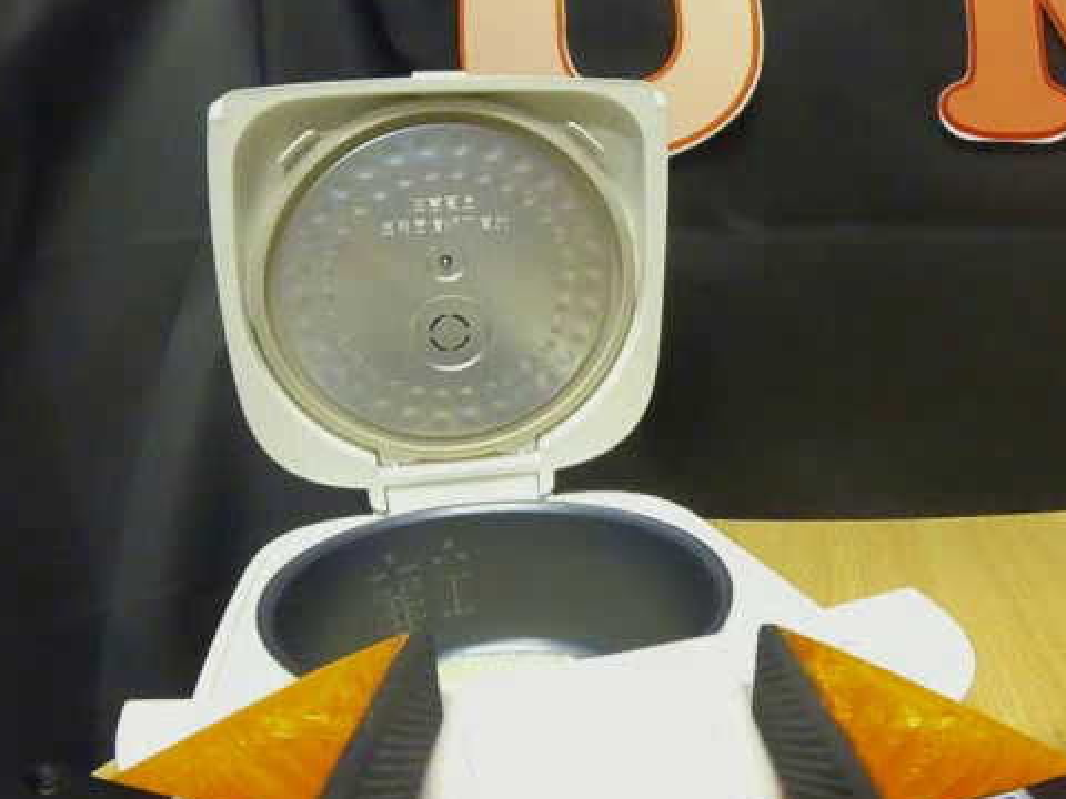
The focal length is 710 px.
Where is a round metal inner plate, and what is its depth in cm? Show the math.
Location: (443, 291)
Opposite edges: (267, 280), (625, 280)
Size in pixels = 625 - 267 = 358 px
Physical size ≈ 19.1 cm
Distance from the camera = focal length × physical size / size in pixels = 710 × 19.1 / 358 = 37.9 cm
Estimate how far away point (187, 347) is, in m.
0.64
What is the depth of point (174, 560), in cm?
59.1
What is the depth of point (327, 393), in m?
0.36
